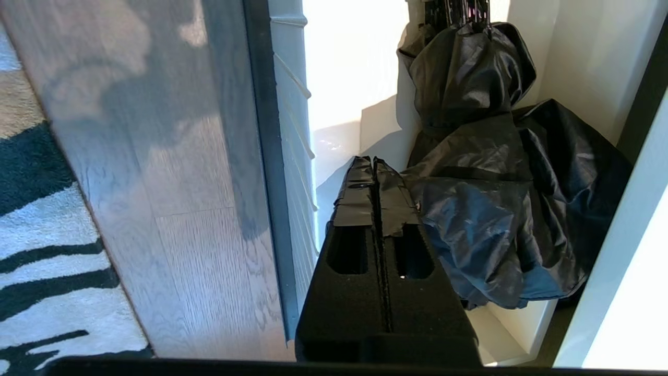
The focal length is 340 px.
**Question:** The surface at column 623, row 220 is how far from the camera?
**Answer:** 7.5 inches

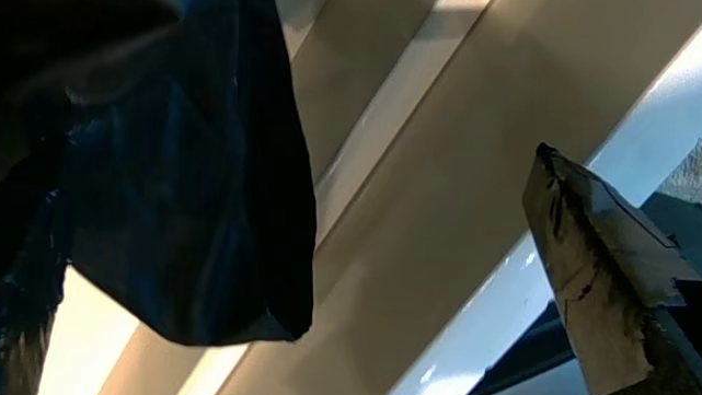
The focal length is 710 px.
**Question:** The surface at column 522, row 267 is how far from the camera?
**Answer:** 6.1 inches

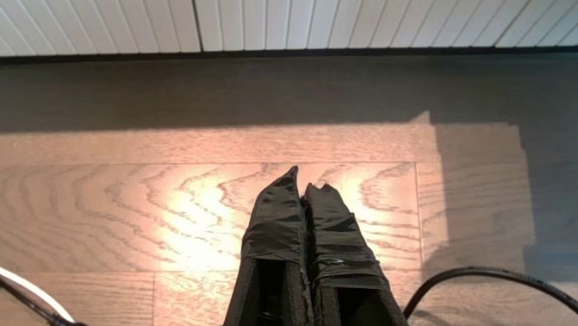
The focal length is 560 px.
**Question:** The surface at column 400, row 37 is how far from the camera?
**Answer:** 22.6 inches

